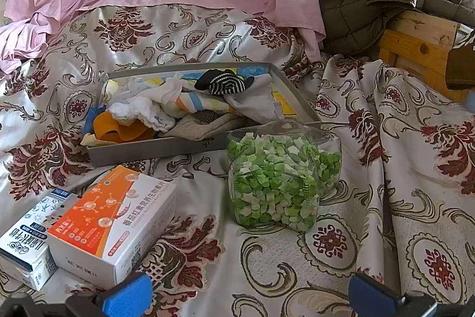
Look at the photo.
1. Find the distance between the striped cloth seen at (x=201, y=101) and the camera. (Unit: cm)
40.1 cm from the camera.
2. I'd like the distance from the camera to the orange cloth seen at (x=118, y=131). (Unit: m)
That's 0.404 m.
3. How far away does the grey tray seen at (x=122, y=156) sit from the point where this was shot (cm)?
40.4 cm, roughly.
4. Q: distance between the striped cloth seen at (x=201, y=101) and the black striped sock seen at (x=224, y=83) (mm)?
Roughly 40 mm in a straight line.
